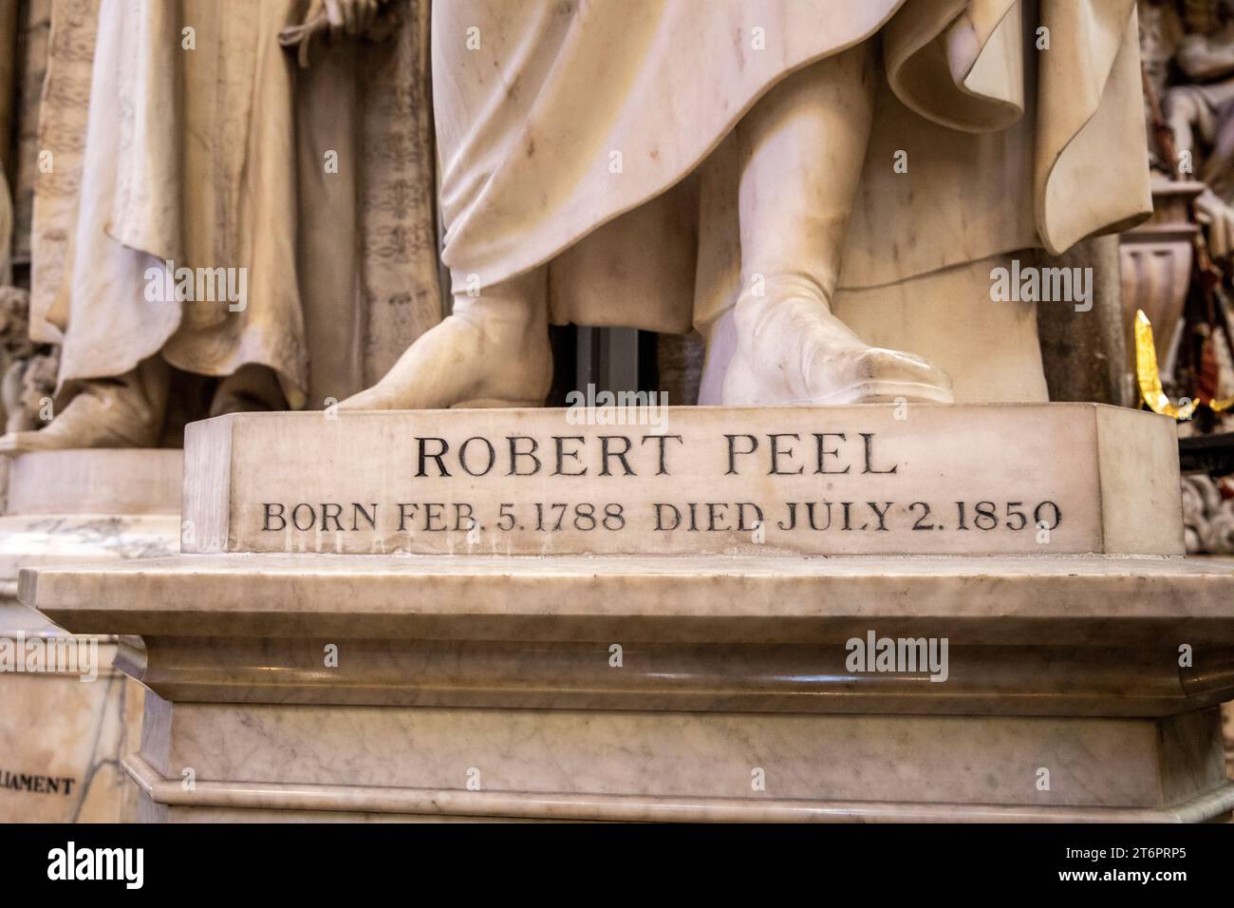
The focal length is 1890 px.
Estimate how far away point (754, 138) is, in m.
2.590
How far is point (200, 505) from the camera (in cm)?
242.6
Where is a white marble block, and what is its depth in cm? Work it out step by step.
Pixel: (695, 485)
Endpoints: (192, 485), (1176, 479)
Span in pixels = sqrt((1176 - 192)^2 + (485 - 479)^2) = 984 px
True span: about 118.0 cm
Distance = focal length * true span / span in pixels = 1890 * 118.0 / 984 = 226.6 cm
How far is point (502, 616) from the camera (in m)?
2.056
